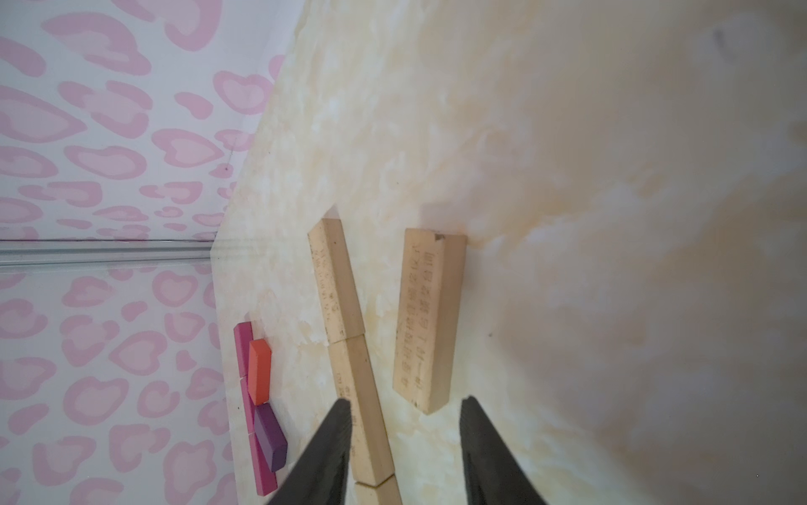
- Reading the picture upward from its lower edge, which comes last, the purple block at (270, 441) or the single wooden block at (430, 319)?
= the single wooden block
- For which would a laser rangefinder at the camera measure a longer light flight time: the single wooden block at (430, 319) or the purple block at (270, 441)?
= the purple block
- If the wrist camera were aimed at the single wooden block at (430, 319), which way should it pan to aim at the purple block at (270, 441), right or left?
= left
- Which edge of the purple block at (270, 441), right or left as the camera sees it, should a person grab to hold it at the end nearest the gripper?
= right
